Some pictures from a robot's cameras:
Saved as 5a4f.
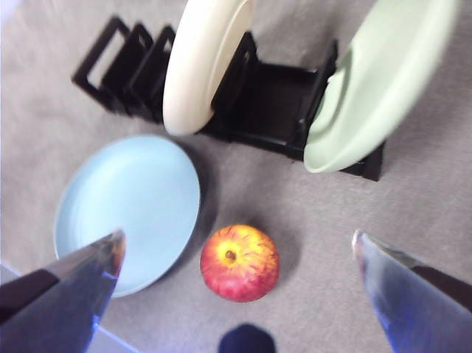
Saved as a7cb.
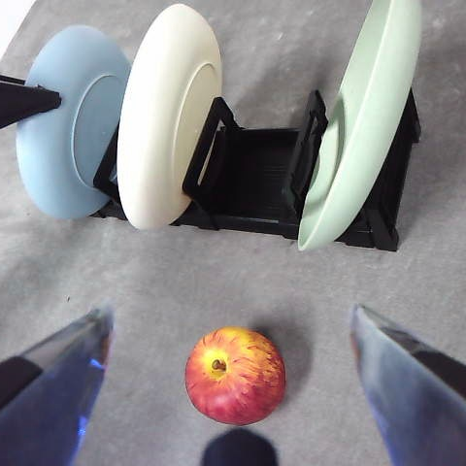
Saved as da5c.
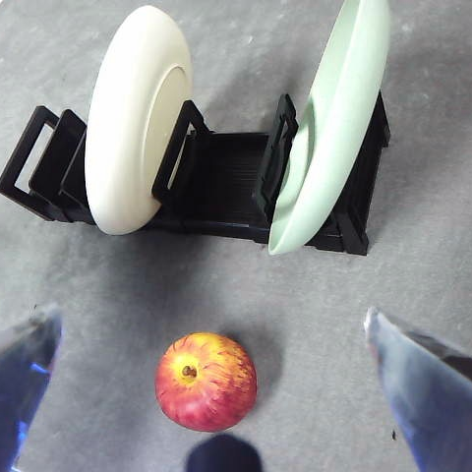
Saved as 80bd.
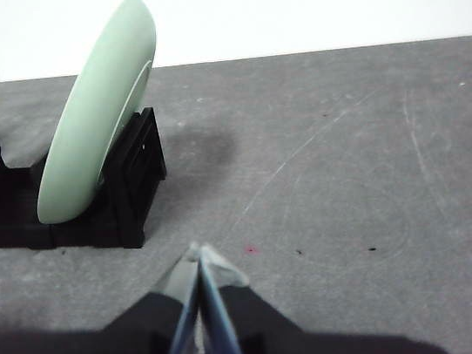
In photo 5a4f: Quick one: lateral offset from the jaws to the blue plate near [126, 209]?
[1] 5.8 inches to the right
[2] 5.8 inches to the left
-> 2
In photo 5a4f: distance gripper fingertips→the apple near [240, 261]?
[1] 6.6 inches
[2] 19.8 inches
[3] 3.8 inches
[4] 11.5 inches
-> 1
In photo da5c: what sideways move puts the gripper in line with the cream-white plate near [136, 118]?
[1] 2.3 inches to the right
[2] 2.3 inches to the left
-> 2
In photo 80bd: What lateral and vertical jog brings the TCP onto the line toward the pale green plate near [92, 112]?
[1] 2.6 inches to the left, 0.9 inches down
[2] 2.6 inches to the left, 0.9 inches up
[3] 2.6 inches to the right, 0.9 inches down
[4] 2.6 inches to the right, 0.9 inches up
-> 2
